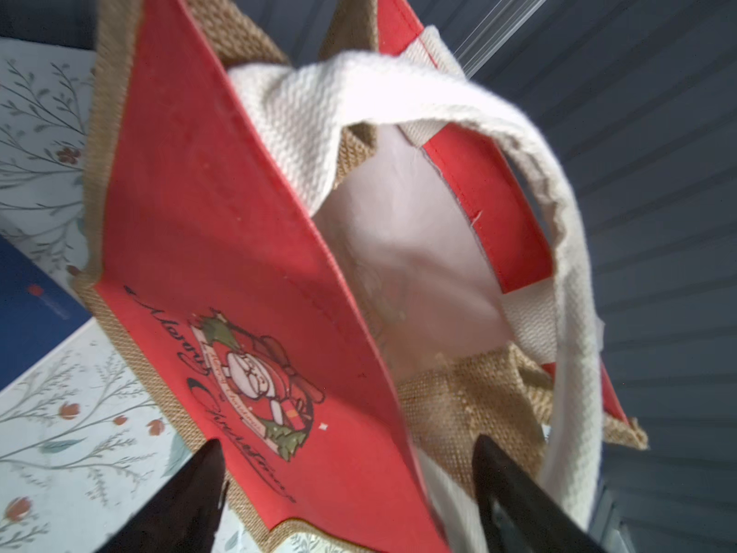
depth from camera for the white handle @ (383,95)
[centimeters] Answer: 8 centimetres
Kindly provide the distance between the spot at (269,250) and the white handle @ (383,95). [centimeters] Answer: 5 centimetres
Could you work out the distance between the spot at (214,513) and the spot at (656,490)? [centimeters] Answer: 70 centimetres
how far is it the spot at (595,215) to the spot at (98,122)
[centimeters] Answer: 59 centimetres
From the camera's viewpoint, is the spot at (568,465) closer in than the spot at (595,215)? True or false? Answer: true
If you measured straight from the spot at (704,391) to the spot at (568,465) with a ruler, what would you get? [centimeters] Answer: 54 centimetres
What's the camera depth reading for the spot at (214,513)? [centimeters] Answer: 8 centimetres
